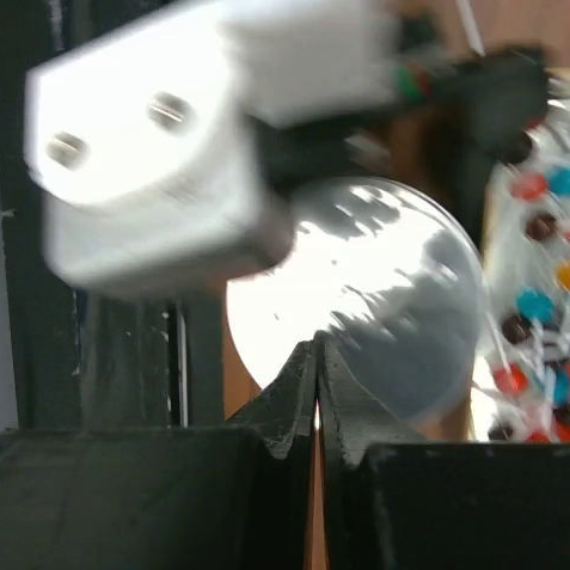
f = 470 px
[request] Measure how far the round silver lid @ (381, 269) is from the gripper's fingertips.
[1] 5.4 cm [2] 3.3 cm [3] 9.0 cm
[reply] 2
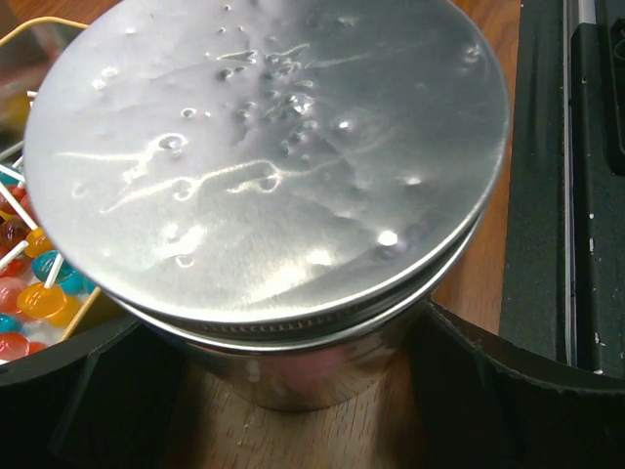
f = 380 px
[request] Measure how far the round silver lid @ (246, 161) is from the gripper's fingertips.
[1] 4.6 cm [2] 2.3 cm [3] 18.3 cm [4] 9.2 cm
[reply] 4
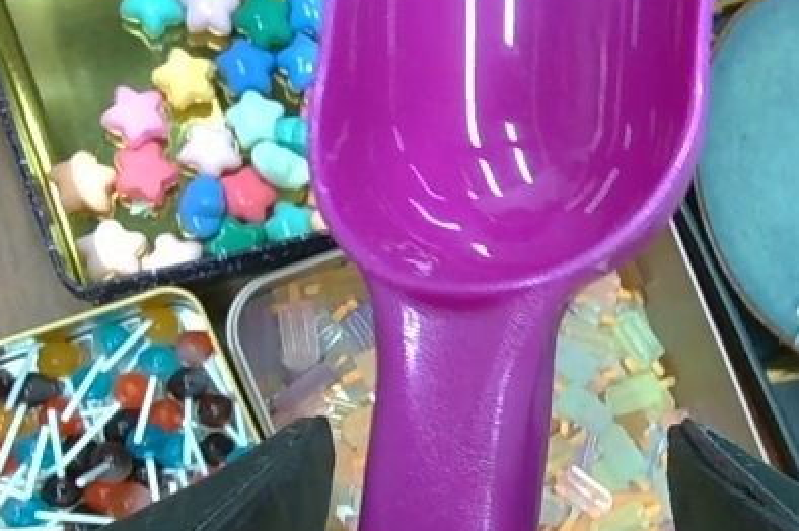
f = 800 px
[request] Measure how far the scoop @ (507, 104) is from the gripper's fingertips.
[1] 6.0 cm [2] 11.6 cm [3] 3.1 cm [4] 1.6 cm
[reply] 1
